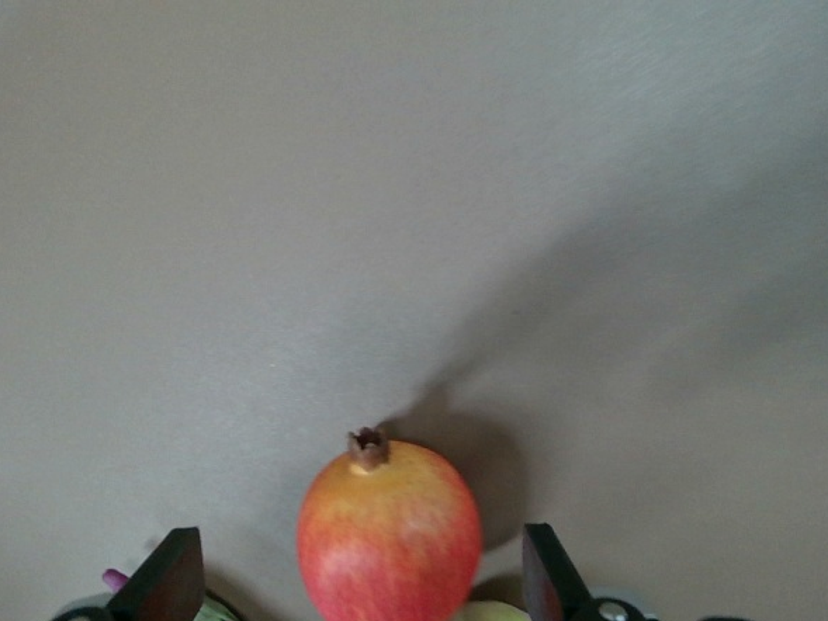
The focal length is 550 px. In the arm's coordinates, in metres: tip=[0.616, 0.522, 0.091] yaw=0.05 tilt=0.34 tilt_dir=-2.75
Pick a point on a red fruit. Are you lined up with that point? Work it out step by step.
Red fruit: pixel (391, 541)
Spot straight below the gripper: (396, 488)
Offset right in the picture ~ 0.001 m
Offset up in the picture ~ -0.013 m
Picture right, in the arm's axes = (cos(yaw), sin(yaw)) = (cos(0.05), sin(0.05)) = (0.999, 0.050)
Picture up, in the arm's axes = (-sin(yaw), cos(yaw)) = (-0.050, 0.999)
Move = offset right * picture right + offset up * picture up = 0.001 * (0.999, 0.050) + (-0.013) * (-0.050, 0.999) = (0.002, -0.013) m
New position = tip + move = (0.616, 0.522) + (0.002, -0.013) = (0.618, 0.509) m
Distance to move = sqrt(0.002**2 + (-0.013)**2) = 0.013 m
Lined up (within 0.02 m)? 0.013 < 0.02, so yes
